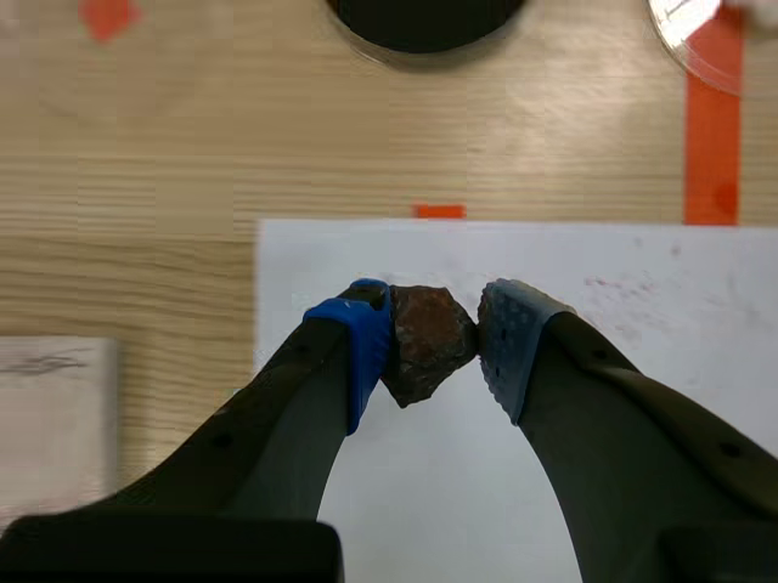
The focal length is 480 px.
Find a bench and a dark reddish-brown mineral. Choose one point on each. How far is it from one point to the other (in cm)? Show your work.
Bench: at (184, 159), depth ≈ 18.9 cm
Dark reddish-brown mineral: at (422, 352), depth ≈ 12.5 cm
Difference in the image plane ≈ 11.5 cm
Depth difference = 18.9 - 12.5 = 6.4 cm
Straight-line distance = √(difference in the image plane² + depth difference²) = √(11.5² + 6.4²) = 13.2 cm
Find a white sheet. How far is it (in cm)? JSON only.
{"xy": [632, 260], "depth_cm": 18.0}
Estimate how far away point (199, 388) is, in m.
0.19
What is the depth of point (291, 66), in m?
0.19
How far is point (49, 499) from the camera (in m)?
0.18
